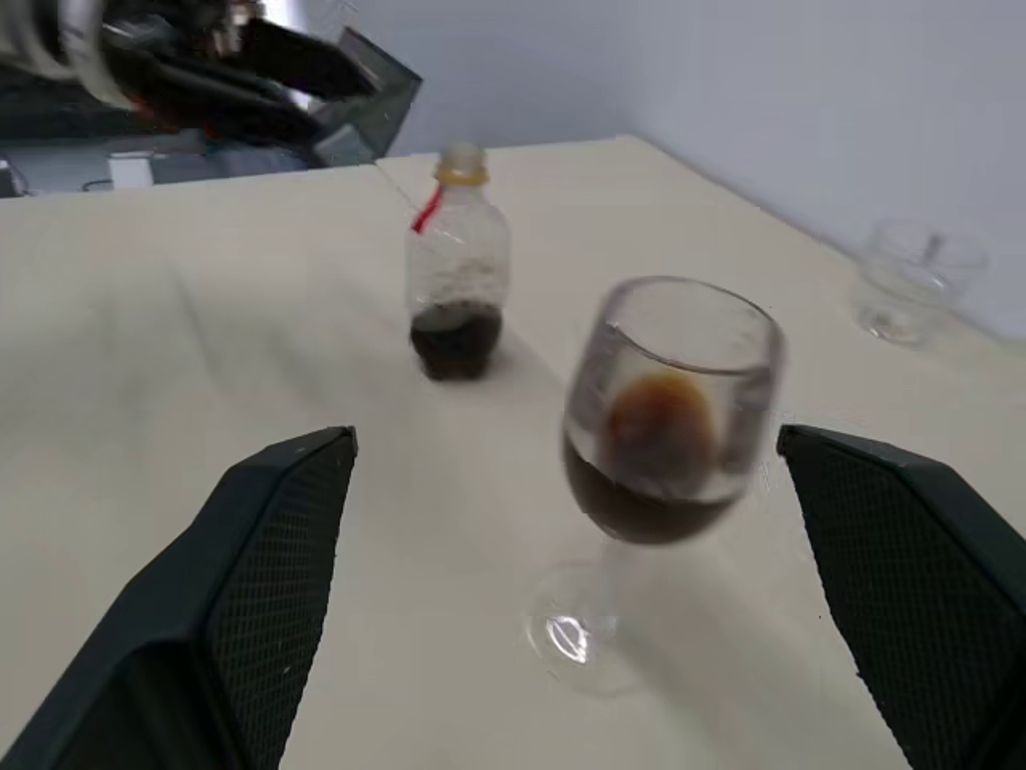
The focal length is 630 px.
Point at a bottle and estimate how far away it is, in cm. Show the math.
Position in the image: (457, 241)
Edge pixels: (457, 145), (457, 379)
Span in the image = 379 - 145 = 234 px
True span ~ 15.8 cm
Distance from the camera = focal length * true span / span in the image = 630 * 15.8 / 234 = 42.5 cm
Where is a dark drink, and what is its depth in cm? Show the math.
Position in the image: (454, 337)
Edge pixels: (411, 340), (497, 340)
Span in the image = 497 - 411 = 86 px
True span ~ 6.0 cm
Distance from the camera = focal length * true span / span in the image = 630 * 6.0 / 86 = 44.0 cm
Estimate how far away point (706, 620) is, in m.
0.319
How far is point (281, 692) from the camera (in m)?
0.072
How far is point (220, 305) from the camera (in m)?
0.492
